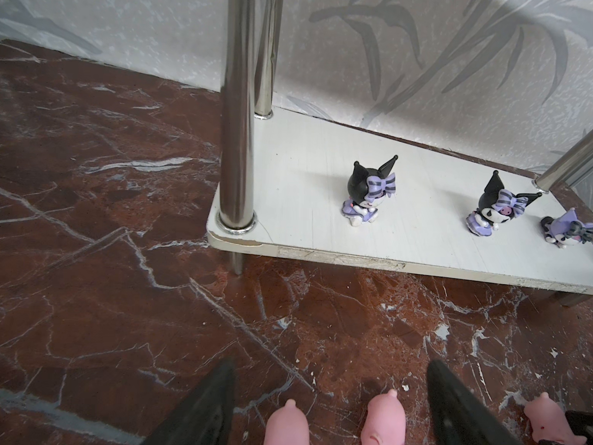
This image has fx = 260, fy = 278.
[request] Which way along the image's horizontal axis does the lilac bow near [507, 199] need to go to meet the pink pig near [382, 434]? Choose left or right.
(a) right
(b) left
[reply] b
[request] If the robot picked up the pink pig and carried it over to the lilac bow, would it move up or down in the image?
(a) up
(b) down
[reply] a
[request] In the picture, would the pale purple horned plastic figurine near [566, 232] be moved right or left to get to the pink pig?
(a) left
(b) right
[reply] a
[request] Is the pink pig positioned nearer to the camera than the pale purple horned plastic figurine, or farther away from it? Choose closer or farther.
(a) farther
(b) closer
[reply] b
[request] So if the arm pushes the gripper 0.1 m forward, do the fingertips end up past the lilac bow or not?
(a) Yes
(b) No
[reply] b
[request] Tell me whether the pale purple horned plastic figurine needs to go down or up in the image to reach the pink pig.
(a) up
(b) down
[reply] b
